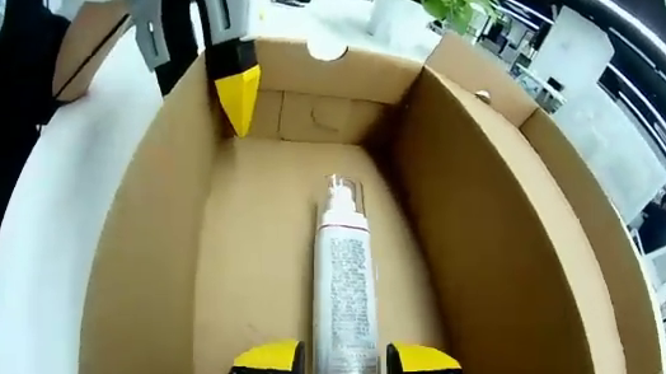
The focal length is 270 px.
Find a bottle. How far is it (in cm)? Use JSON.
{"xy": [345, 304], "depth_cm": 12.3}
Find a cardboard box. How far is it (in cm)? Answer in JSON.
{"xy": [488, 218], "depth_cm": 12.6}
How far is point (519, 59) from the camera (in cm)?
330.8
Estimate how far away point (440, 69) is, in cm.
18.1
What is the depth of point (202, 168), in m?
0.145
